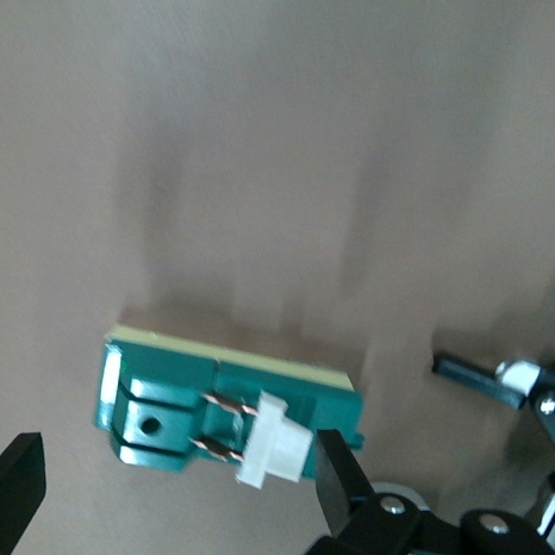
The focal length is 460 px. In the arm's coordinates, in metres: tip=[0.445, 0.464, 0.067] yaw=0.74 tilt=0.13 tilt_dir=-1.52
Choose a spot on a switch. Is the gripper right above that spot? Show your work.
Switch: at (219, 413)
Going straight down, the gripper lands at: (188, 407)
Offset right in the picture ~ 0.012 m
Offset up in the picture ~ -0.008 m
Picture right, in the arm's axes = (cos(yaw), sin(yaw)) = (cos(0.74), sin(0.74)) = (0.738, 0.674)
Picture up, in the arm's axes = (-sin(yaw), cos(yaw)) = (-0.674, 0.738)
Move = offset right * picture right + offset up * picture up = 0.012 * (0.738, 0.674) + (-0.008) * (-0.674, 0.738) = (0.014, 0.002) m
Goal = tip + move = (0.445, 0.464) + (0.014, 0.002) = (0.459, 0.466) m
Distance to move = sqrt(0.014**2 + 0.002**2) = 0.014 m
Lined up (within 0.02 m)? 0.014 < 0.02, so yes
